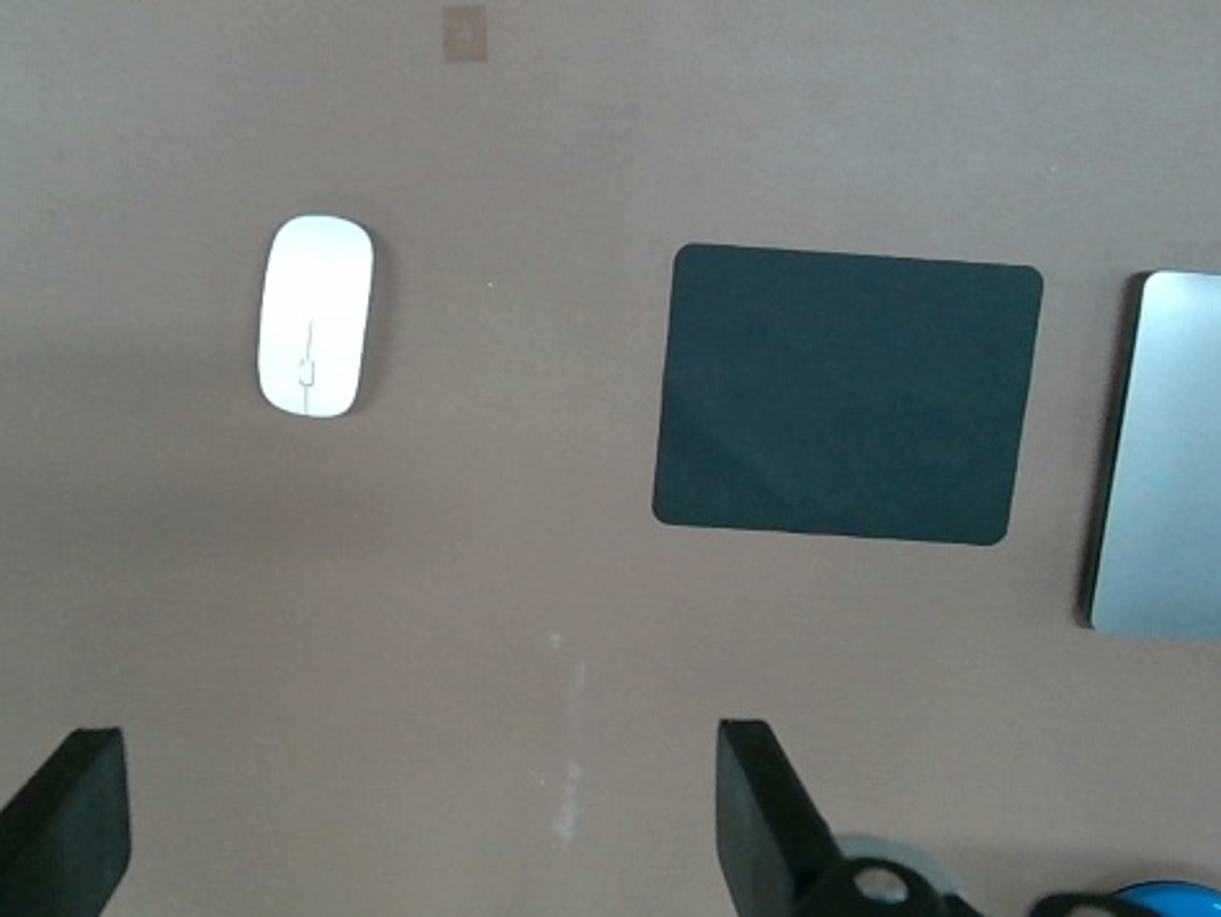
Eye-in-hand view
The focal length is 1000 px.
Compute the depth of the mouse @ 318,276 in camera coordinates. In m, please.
about 0.552 metres
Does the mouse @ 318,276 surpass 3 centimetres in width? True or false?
true
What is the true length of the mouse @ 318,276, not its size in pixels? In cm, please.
about 11.4 centimetres
